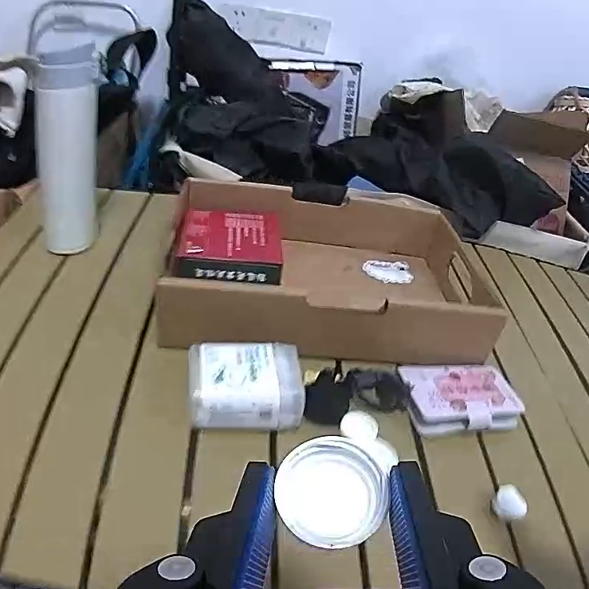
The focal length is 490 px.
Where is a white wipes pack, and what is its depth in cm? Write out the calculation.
Pixel: (241, 384)
Opposite edges: (189, 387), (304, 387)
Apparent span = 304 - 189 = 115 px
Real span ≈ 8.1 cm
Distance = focal length * real span / apparent span = 490 * 8.1 / 115 = 34.5 cm
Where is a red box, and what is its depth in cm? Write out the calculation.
Pixel: (229, 241)
Opposite edges: (175, 241), (282, 250)
Apparent span = sqrt((282 - 175)^2 + (250 - 241)^2) = 107 px
Real span ≈ 10.9 cm
Distance = focal length * real span / apparent span = 490 * 10.9 / 107 = 49.9 cm
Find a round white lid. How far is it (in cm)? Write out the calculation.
Pixel: (331, 501)
Opposite edges: (289, 454), (371, 536)
Apparent span = sqrt((371 - 289)^2 + (536 - 454)^2) = 116 px
Real span ≈ 2.9 cm
Distance = focal length * real span / apparent span = 490 * 2.9 / 116 = 12.2 cm
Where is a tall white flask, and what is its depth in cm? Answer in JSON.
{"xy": [64, 154], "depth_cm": 40.5}
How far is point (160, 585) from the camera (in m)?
0.071
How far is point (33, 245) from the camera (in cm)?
47.5
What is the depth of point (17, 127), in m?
0.549
